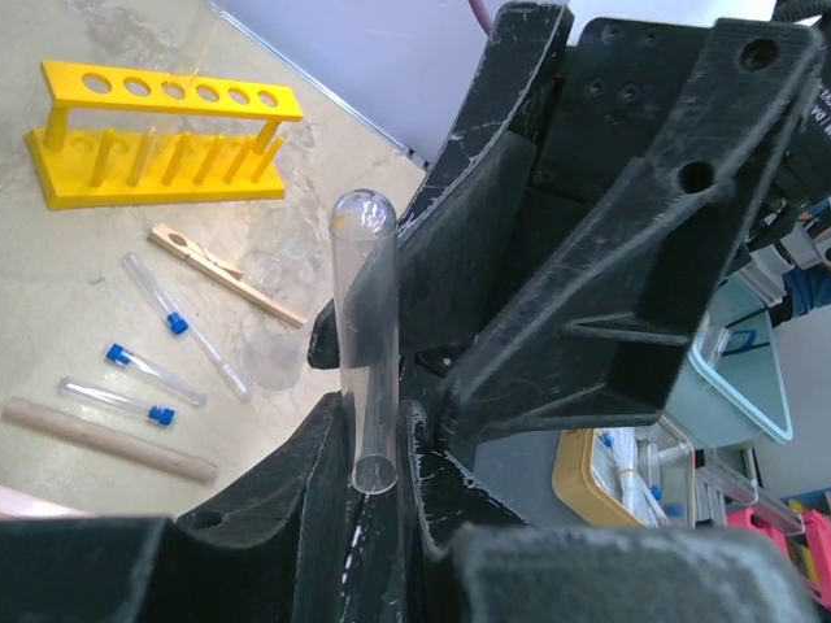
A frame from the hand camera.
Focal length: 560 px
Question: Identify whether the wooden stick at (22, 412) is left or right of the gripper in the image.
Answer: left

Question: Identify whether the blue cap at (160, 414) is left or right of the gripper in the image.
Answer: left

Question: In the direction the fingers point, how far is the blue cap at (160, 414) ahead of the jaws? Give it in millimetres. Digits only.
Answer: 153

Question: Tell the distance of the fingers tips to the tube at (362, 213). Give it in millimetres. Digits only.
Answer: 67

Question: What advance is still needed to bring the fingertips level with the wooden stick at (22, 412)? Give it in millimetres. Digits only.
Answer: 126

